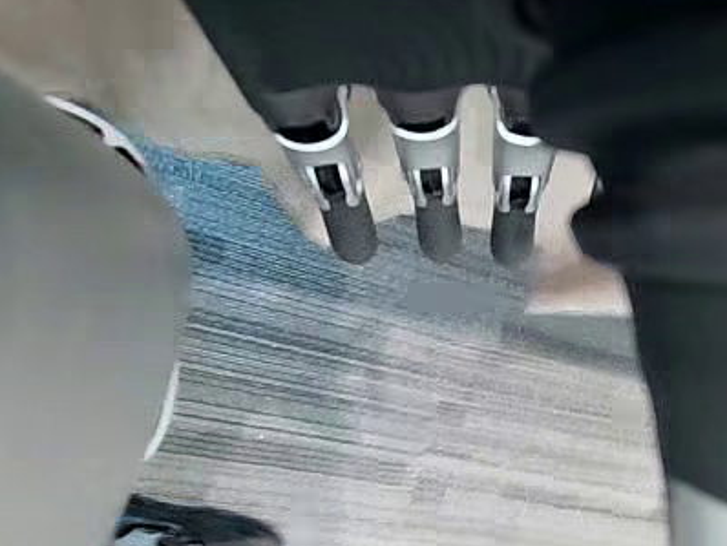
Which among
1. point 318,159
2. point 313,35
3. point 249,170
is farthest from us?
point 249,170

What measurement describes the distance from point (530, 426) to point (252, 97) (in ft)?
2.14

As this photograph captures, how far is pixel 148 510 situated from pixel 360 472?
8.81 inches

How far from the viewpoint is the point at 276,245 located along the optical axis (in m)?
0.61

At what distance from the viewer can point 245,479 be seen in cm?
62.0

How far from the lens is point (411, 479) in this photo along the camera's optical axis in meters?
0.65

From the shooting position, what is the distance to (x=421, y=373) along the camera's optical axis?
0.64m

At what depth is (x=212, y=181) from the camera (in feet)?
1.97

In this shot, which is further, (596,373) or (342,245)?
(596,373)

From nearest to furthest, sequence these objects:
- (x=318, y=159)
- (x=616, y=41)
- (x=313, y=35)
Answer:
(x=616, y=41) → (x=313, y=35) → (x=318, y=159)

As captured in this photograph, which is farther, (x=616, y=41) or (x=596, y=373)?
(x=596, y=373)

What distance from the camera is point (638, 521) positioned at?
71.1 centimetres

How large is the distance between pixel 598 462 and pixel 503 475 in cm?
14.1

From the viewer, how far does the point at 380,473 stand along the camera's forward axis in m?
0.65

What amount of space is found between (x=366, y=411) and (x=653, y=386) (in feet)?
1.93

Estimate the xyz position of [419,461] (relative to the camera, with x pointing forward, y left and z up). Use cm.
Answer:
(65.2, -6.7, -22.9)

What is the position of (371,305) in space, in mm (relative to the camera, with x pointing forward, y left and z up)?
(627, -11, -38)

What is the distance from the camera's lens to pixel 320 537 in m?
0.64

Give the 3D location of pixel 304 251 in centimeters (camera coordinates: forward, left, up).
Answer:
(61.8, 6.1, 2.2)

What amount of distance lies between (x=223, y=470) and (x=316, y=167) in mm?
547

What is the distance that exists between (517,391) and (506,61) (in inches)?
25.10

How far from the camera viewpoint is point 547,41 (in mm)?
69

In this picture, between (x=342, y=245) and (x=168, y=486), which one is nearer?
(x=342, y=245)
